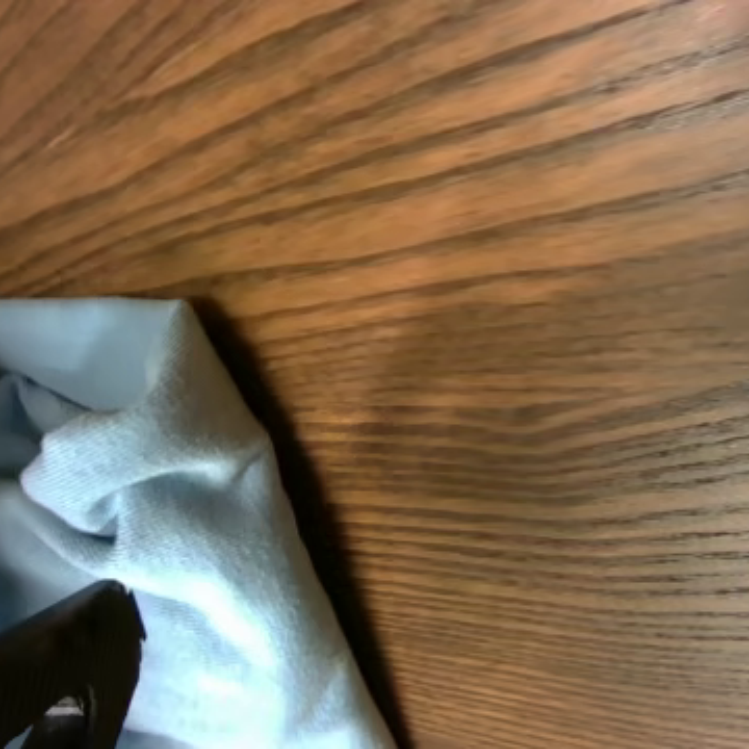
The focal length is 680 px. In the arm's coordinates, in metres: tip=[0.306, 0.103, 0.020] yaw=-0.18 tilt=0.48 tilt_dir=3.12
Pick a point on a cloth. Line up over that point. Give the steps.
Cloth: at (46, 392)
Where the gripper would land: (535, 494)
Gap right in the picture ~ -0.129 m
Gap up in the picture ~ -0.010 m, after correcting for the viewing angle (in raw pixels, the point is above the landing spot)
Picture right, in the arm's axes = (cos(yaw), sin(yaw)) = (cos(-0.18), sin(-0.18)) = (0.984, -0.179)
Picture up, in the arm's axes = (-sin(yaw), cos(yaw)) = (0.179, 0.984)
Move = gap right * picture right + gap up * picture up = -0.129 * (0.984, -0.179) + (-0.010) * (0.179, 0.984) = (-0.129, 0.013) m
Target = tip + move = (0.306, 0.103) + (-0.129, 0.013) = (0.177, 0.116) m
Length of the move = sqrt((-0.129)**2 + 0.013**2) = 0.130 m
Already lined up (within 0.02 m)? 0.130 >= 0.02, so no
